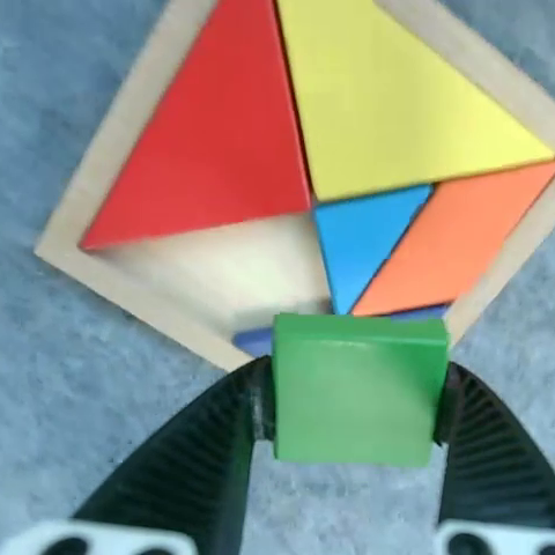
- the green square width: 35 mm
